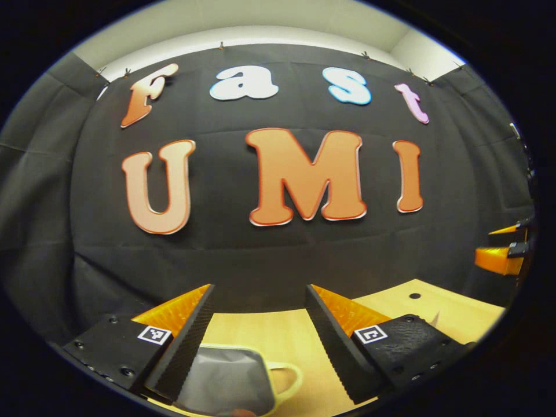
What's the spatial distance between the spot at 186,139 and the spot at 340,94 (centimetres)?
About 57 cm, straight-line.

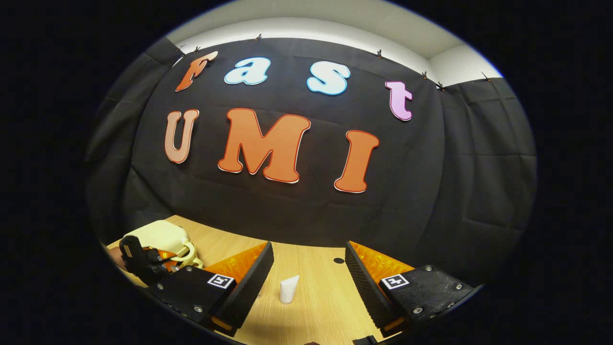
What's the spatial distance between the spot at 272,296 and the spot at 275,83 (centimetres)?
About 97 cm, straight-line.

